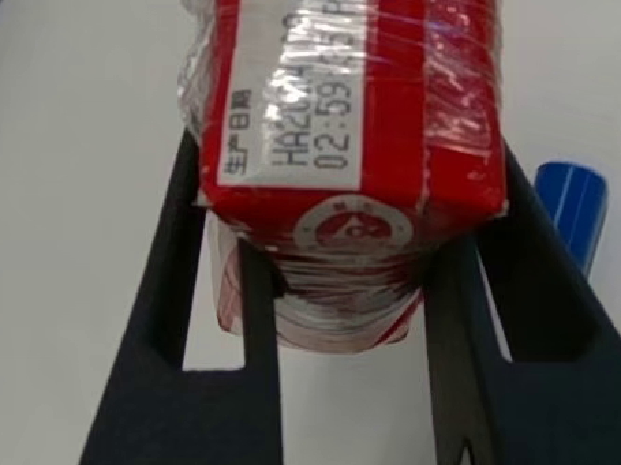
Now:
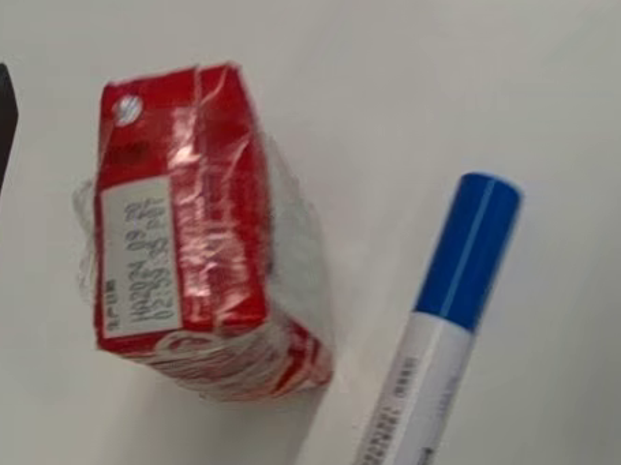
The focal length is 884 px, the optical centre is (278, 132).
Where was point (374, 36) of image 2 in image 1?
hidden
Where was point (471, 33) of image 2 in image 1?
[541, 30]
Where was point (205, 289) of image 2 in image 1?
moved
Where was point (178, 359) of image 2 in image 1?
moved
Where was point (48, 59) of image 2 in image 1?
[122, 105]
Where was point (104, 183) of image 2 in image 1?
moved
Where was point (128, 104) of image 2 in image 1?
moved
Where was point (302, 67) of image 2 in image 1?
hidden
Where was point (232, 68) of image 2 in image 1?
moved
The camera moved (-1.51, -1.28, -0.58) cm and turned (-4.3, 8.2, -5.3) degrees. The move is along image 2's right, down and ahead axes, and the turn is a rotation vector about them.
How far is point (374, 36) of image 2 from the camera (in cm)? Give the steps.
Match in image 1: hidden, so can't triangulate
Depth by eye ~ 25.8 cm
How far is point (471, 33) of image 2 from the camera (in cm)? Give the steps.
Match in image 1: (541, 30)
Lens distortion: small
With the camera's turn undone = (541, 30) rotated by (4.3, -8.2, 5.3) degrees = (421, -15)
Parallax in x = 421 - 471 = -50 px
Pixels from centre = 421 - 278 = 143 px
Depth = (focal length * move right - pixels from centre * move ahead) / parallax = (884 * (-1.51) - 143 * (-0.58)) / (-50) = (-1334.84 - (-82.94)) / (-50) = -1251.9 / (-50) = 25.0 cm
